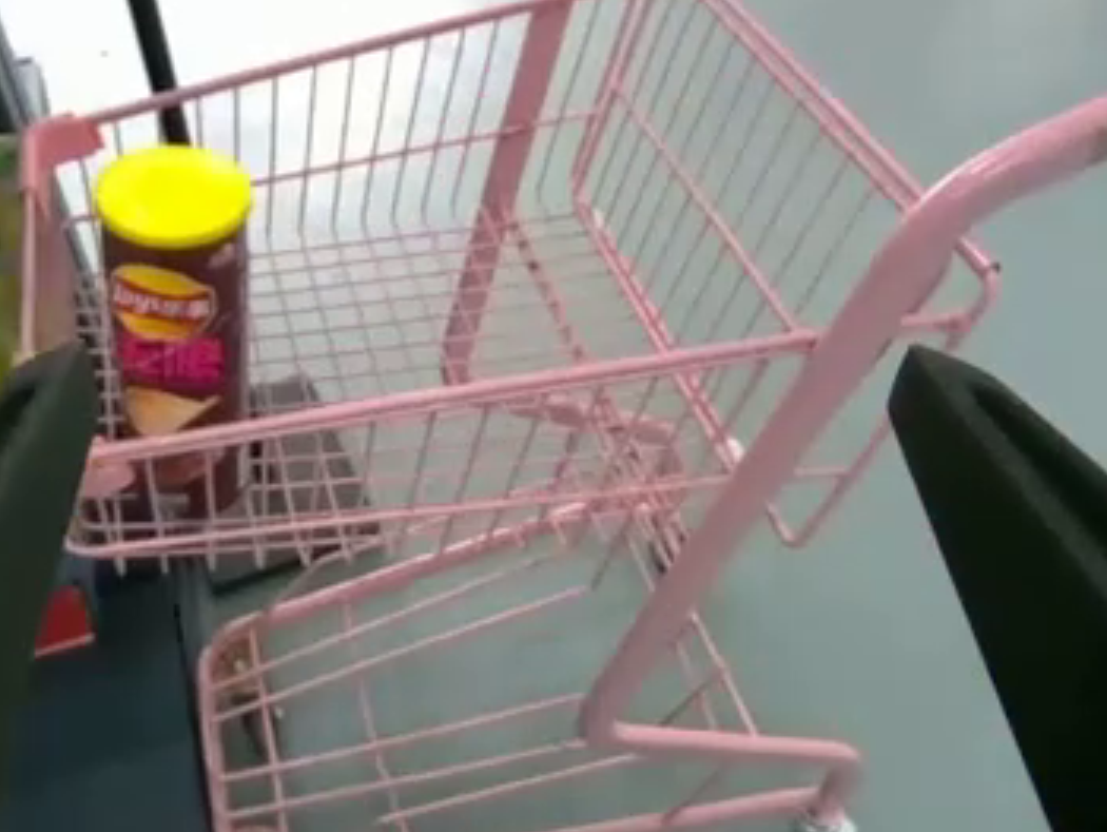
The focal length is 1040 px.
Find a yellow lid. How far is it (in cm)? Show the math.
Pixel: (172, 188)
Edge pixels: (96, 197), (248, 197)
Span in pixels = 248 - 96 = 152 px
True span ≈ 6.6 cm
Distance from the camera = focal length × true span / span in pixels = 1040 × 6.6 / 152 = 45.2 cm
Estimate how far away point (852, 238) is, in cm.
173.2
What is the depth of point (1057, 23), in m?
2.23
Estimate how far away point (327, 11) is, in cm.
222.6
